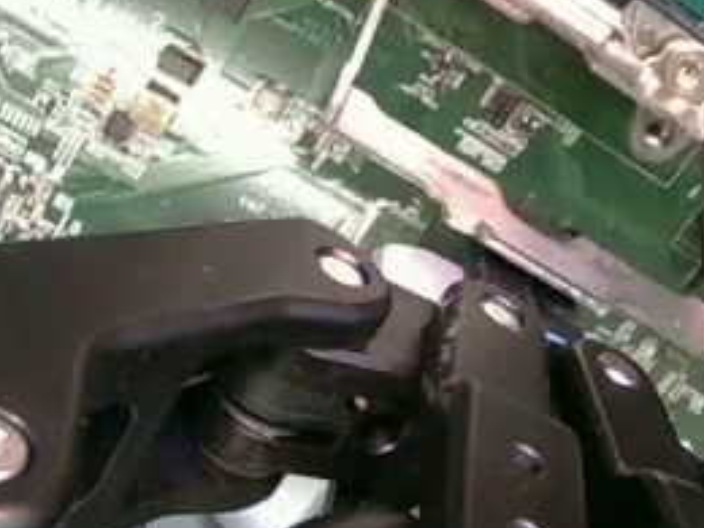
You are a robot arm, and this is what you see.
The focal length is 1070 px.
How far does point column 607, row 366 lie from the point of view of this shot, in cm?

12.8 centimetres

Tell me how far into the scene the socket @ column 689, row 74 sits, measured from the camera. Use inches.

7.1 inches

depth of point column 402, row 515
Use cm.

8.8 centimetres

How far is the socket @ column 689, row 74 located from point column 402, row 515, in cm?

11.8 centimetres

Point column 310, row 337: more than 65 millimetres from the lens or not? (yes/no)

yes

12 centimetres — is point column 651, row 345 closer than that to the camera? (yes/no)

no

